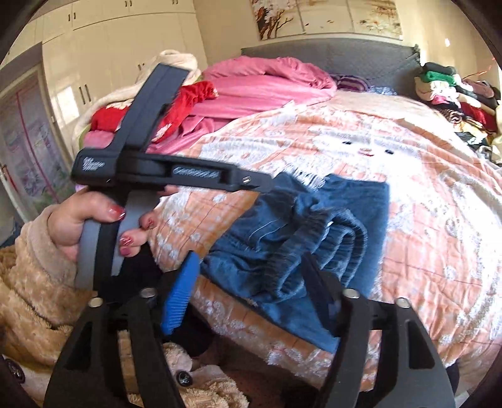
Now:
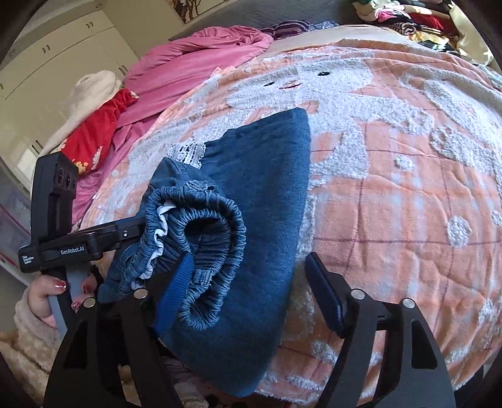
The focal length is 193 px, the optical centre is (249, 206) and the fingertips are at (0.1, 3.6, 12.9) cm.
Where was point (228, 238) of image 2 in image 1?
[352, 248]
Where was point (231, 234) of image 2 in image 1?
[354, 247]
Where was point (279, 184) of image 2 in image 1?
[375, 224]
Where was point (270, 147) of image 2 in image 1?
[371, 202]
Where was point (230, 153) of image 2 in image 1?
[340, 194]
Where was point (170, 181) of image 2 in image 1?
[311, 197]
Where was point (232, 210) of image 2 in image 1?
[363, 234]
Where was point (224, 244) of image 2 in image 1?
[349, 251]
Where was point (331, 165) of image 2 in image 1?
[395, 222]
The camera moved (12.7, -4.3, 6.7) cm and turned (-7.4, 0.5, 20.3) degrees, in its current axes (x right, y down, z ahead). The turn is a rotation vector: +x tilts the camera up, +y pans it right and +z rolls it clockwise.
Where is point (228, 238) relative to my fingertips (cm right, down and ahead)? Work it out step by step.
In image 1: (352, 248)
Lens distortion: too large to triangulate
Depth by eye ~ 12.3 cm
Right of the camera = (x - centre x) * depth / focal length = (228 - 249) * 12.3 / 193 = -1.3 cm
Down from the camera = (y - centre y) * depth / focal length = (238 - 206) * 12.3 / 193 = 2.0 cm
Offset = (right, down, depth) - fingertips = (-1.3, 2.0, 12.3) - (0.1, 3.6, 12.9) = (-1.4, -1.6, -0.6) cm
Would the fingertips close on that exact spot? maybe
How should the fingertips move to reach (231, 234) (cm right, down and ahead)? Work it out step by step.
In image 1: (354, 247)
Lens distortion: too large to triangulate
Depth by eye ~ 12.3 cm
Right of the camera = (x - centre x) * depth / focal length = (231 - 249) * 12.3 / 193 = -1.1 cm
Down from the camera = (y - centre y) * depth / focal length = (234 - 206) * 12.3 / 193 = 1.8 cm
Offset = (right, down, depth) - fingertips = (-1.1, 1.8, 12.3) - (0.1, 3.6, 12.9) = (-1.2, -1.8, -0.6) cm
Would the fingertips close on that exact spot? no
